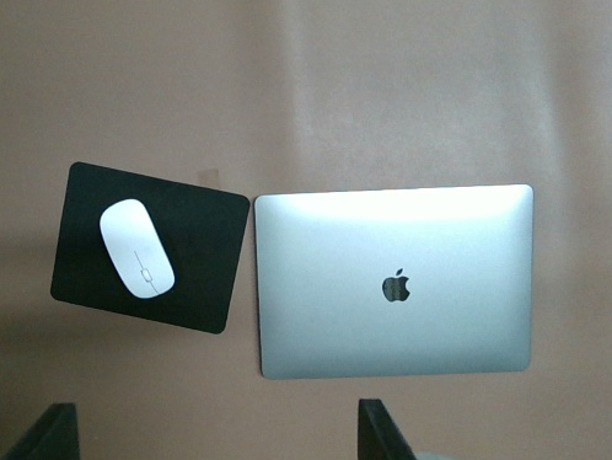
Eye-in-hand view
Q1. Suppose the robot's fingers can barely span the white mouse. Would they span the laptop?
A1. No

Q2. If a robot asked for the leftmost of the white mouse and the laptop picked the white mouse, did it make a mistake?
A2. No

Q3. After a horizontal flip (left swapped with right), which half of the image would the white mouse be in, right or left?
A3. Right

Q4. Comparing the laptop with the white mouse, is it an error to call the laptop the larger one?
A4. No

